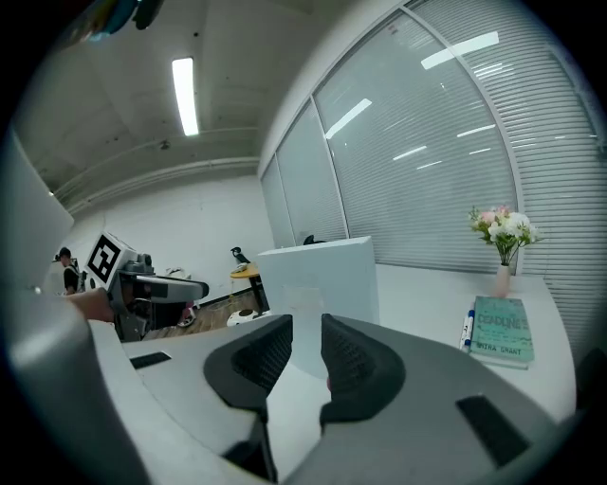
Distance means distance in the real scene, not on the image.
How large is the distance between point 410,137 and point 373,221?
59.1 centimetres

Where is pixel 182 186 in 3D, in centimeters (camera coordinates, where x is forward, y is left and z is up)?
(251.8, 272.0, 132.5)

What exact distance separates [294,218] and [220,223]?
187.6 cm

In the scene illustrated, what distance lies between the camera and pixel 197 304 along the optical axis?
260.6 centimetres

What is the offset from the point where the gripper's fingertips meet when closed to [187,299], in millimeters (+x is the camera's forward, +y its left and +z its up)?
(54, 156, -23)

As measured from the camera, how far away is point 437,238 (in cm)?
62.5

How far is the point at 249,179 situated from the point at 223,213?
1.001 metres

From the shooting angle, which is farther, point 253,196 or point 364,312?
point 253,196

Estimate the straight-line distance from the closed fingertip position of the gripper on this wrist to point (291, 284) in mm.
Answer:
176

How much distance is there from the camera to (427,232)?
0.672 m

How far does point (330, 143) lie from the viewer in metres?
1.099

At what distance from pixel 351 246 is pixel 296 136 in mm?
1844

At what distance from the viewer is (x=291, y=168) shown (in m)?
1.773

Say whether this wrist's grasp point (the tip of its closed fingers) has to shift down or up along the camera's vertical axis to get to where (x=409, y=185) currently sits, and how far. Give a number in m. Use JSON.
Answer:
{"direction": "up", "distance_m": 0.402}

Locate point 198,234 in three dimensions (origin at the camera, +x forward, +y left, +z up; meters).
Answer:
(2.699, 2.277, 0.233)

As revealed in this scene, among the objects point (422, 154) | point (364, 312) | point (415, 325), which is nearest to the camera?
point (364, 312)

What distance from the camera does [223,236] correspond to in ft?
9.494

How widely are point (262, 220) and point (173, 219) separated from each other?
2.033m

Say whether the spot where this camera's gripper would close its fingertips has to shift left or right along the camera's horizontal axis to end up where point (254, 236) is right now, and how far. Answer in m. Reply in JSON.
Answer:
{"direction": "left", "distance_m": 1.111}

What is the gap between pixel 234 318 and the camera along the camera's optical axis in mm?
1560

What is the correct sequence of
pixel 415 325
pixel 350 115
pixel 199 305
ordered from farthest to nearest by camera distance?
1. pixel 199 305
2. pixel 350 115
3. pixel 415 325

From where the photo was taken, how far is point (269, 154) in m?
2.222

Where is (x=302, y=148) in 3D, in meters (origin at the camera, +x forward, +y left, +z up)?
(1.457, 0.024, 1.106)

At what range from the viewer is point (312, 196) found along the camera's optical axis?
5.060 feet

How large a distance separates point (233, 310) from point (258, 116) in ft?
12.552

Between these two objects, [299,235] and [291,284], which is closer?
[291,284]

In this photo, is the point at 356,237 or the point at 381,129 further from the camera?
the point at 356,237
